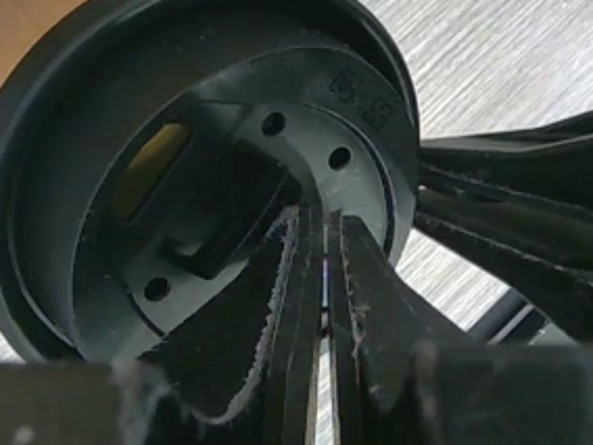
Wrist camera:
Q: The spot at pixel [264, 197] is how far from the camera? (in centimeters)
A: 14.0 centimeters.
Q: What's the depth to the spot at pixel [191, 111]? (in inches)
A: 4.9 inches.
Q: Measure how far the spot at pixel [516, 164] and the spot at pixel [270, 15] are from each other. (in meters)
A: 0.054 meters.
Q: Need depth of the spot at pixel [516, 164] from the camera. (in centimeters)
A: 15.3 centimeters.
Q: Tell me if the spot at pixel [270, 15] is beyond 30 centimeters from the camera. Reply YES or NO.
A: NO.
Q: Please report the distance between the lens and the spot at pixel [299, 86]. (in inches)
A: 5.2 inches.
